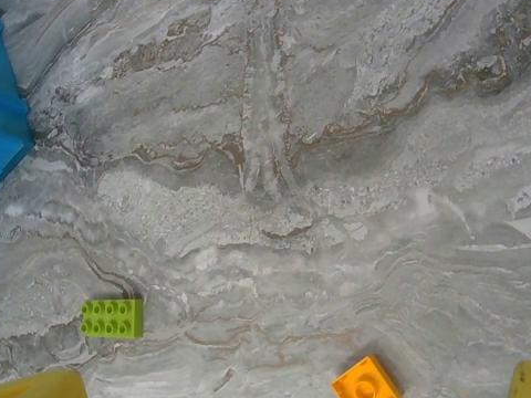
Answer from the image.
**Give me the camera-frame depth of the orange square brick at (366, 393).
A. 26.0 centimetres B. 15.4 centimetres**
A

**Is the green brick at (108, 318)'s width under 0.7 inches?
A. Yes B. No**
B

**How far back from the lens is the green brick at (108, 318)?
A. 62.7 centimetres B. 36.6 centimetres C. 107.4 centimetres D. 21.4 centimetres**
B

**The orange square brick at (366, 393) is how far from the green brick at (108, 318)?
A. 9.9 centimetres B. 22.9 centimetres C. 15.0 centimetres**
B

